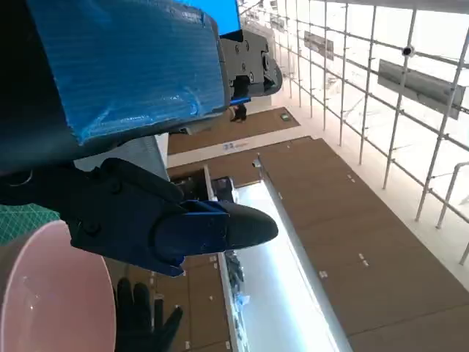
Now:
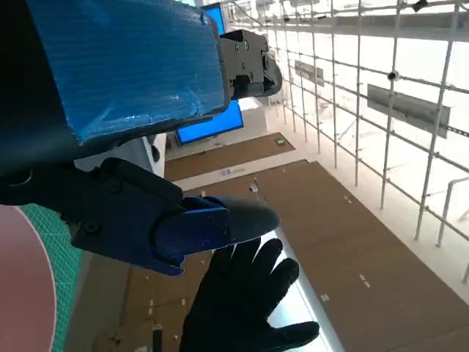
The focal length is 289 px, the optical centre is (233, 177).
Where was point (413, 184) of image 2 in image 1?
[418, 165]
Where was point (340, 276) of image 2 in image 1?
[339, 254]
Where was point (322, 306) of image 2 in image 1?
[320, 282]
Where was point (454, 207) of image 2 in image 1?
[458, 190]
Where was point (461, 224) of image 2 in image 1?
[463, 207]
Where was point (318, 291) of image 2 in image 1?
[316, 267]
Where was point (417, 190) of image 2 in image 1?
[422, 171]
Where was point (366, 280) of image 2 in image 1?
[365, 259]
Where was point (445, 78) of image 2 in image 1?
[464, 55]
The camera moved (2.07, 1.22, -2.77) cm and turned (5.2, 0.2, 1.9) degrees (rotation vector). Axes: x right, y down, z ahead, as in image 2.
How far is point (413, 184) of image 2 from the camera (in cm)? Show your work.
Match in image 1: (418, 165)
Lens distortion: small
Without the rotation = (418, 165) rotated by (-5.2, -0.2, -1.9) degrees = (416, 185)
Shift in x = 416 - 413 = 3 px, too small to triangulate
Depth by eye ≈ 279.7 cm
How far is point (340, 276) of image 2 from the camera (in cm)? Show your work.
Match in image 1: (339, 254)
Lens distortion: small
Without the rotation = (339, 254) rotated by (-5.2, -0.2, -1.9) degrees = (344, 279)
Shift in x = 344 - 340 = 4 px, too small to triangulate
Depth by eye ≈ 222.0 cm
